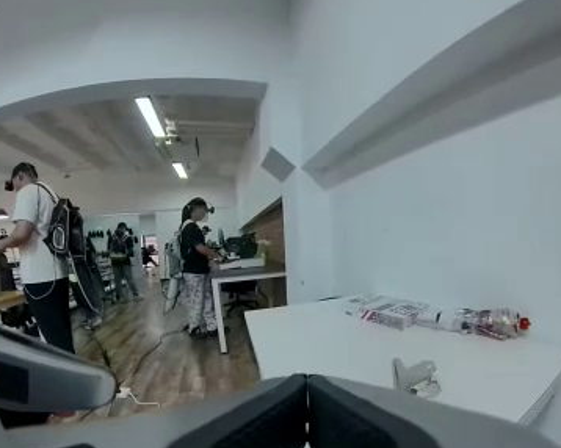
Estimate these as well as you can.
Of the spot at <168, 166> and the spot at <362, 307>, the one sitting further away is the spot at <168, 166>.
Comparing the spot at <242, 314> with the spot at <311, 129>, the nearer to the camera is the spot at <311, 129>.
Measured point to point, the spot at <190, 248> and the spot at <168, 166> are 10.9 feet apart.
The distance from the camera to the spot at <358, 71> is 2.8 feet.
